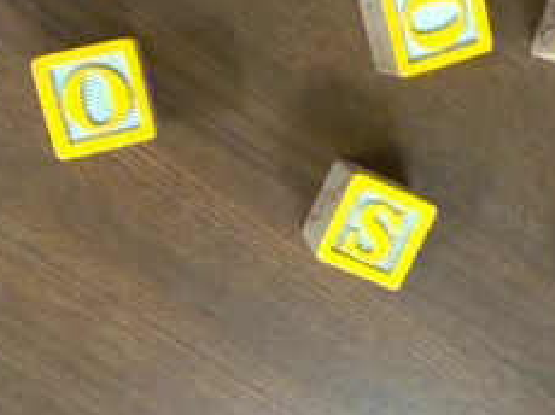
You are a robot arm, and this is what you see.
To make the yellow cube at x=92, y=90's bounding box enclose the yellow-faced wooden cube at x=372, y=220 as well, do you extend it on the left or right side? right
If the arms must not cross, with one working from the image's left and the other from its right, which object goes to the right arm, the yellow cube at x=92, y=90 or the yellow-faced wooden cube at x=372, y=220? the yellow-faced wooden cube
